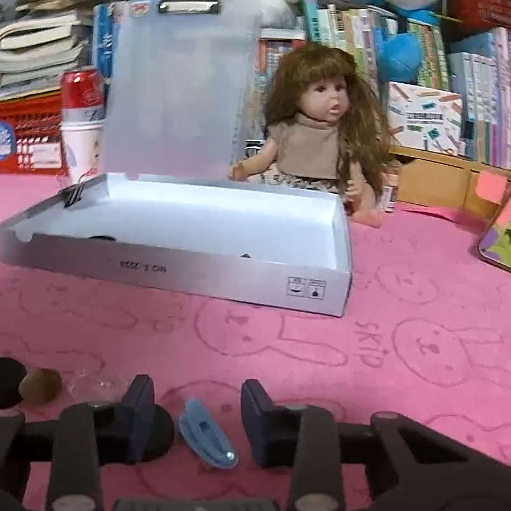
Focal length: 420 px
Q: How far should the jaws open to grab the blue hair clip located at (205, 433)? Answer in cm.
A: That'd be about 1.7 centimetres.
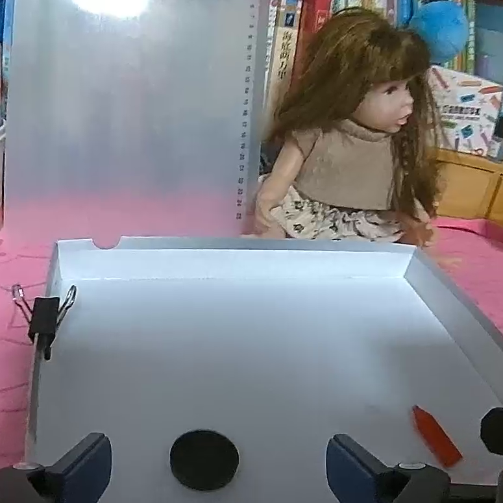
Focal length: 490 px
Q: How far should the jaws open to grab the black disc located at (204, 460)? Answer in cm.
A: That'd be about 3.4 centimetres.
